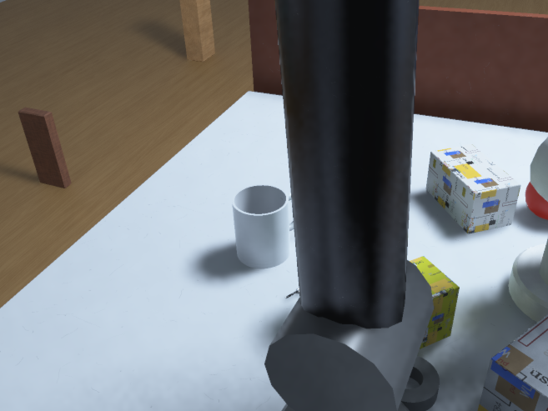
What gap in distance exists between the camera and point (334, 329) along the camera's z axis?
1.359 ft

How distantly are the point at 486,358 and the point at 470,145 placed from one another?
0.377m

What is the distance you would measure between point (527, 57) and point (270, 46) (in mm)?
512

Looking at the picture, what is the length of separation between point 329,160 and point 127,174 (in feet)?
8.001

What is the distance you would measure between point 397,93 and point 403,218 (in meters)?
0.091

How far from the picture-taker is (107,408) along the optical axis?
0.625m

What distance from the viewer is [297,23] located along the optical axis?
1.033ft

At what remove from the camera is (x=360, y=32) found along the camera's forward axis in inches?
12.04

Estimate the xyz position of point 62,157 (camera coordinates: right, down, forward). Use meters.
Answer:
(-0.918, -0.210, 2.546)

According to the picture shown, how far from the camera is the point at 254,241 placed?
2.564 feet

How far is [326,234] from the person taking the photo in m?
0.381

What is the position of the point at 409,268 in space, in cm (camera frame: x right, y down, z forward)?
(11.0, 5.1, 47.9)

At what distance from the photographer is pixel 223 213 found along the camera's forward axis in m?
0.922

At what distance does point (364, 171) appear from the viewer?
35.0 centimetres

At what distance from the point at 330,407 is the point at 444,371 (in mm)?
251

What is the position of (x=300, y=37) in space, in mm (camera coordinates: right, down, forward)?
(14, -90, 317)

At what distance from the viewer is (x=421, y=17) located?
3.690ft
